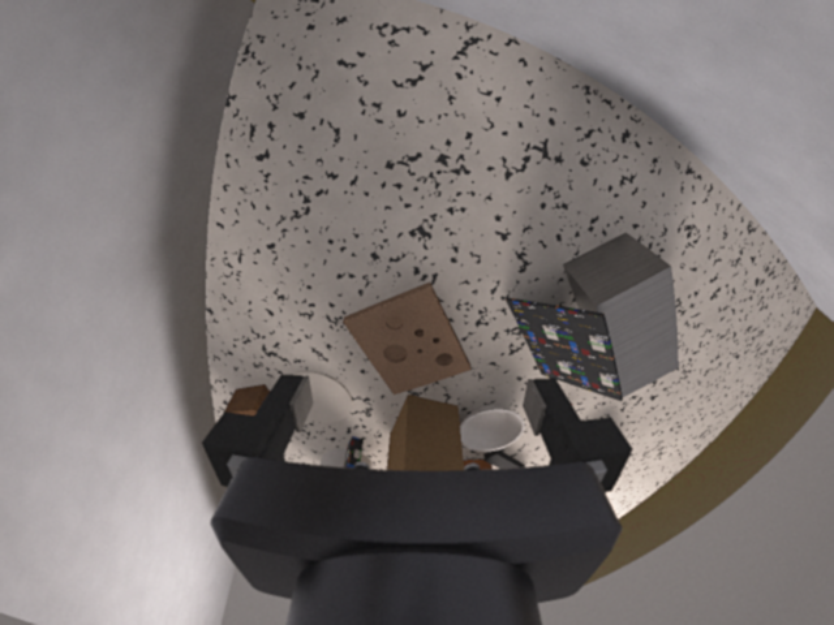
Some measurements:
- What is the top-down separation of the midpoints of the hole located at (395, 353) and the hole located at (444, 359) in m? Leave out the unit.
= 0.052
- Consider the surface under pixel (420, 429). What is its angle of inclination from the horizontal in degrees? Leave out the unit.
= 90
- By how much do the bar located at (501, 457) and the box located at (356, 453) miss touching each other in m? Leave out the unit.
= 0.176
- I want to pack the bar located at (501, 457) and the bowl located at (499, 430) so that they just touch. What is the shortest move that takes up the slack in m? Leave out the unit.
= 0.031
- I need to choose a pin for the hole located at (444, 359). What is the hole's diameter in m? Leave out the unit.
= 0.018
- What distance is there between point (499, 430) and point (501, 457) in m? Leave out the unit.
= 0.060
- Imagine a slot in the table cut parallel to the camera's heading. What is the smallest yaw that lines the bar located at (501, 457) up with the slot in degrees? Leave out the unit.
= 49
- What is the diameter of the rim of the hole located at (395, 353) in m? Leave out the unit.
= 0.025
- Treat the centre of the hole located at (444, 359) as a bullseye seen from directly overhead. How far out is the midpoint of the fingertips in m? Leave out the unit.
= 0.114
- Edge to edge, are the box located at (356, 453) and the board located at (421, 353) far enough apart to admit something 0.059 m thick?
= yes
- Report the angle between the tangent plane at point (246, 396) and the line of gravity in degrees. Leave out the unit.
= 0
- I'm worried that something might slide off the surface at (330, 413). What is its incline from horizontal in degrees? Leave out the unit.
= 0
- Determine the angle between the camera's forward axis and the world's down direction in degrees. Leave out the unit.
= 32
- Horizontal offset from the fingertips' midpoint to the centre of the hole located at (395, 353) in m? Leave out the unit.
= 0.107
